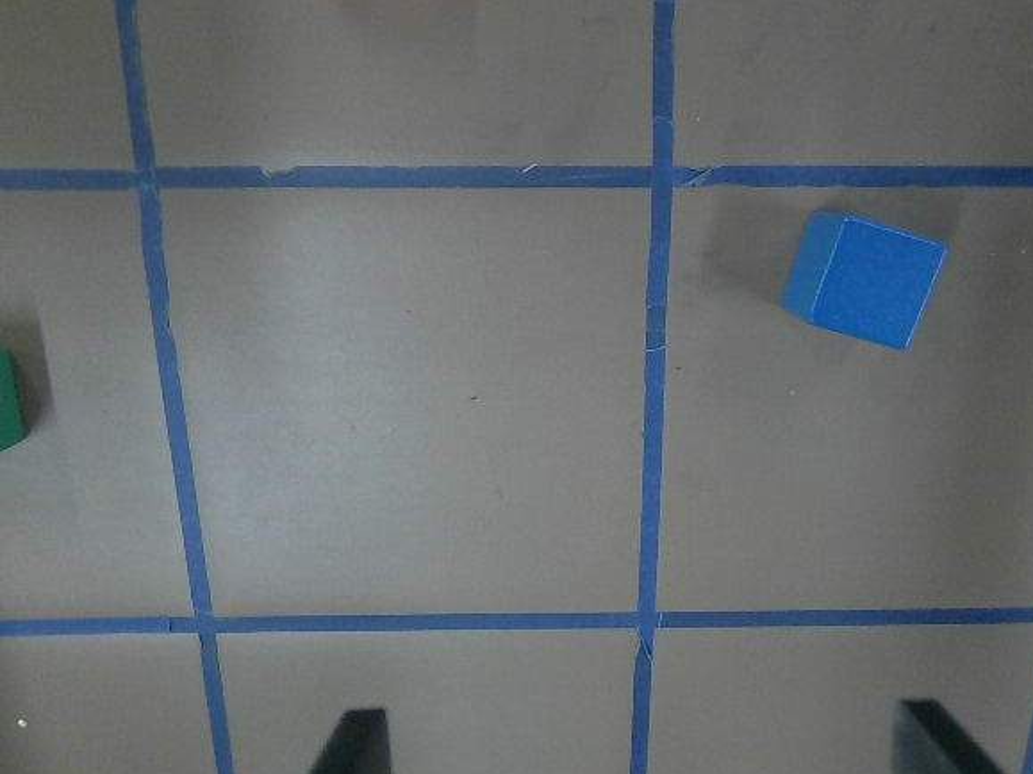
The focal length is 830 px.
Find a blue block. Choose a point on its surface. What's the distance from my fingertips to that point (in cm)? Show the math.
Where the fingertips would meet: at (635, 723), depth ~ 16.0 cm
Blue block: at (862, 280), depth ~ 36.3 cm
Forward = object depth - fingertip depth = 36.3 - 16.0 = 20.3 cm
Right of the fingertips ~ 11.4 cm
Down from the fingertips ~ -12.0 cm
Distance = sqrt(forward**2 + right**2 + down**2) = sqrt(20.3**2 + 11.4**2 + (-12.0)**2) = 26.2 cm
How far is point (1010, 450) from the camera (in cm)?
44.2
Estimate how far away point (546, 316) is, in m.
0.415
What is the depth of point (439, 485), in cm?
44.0
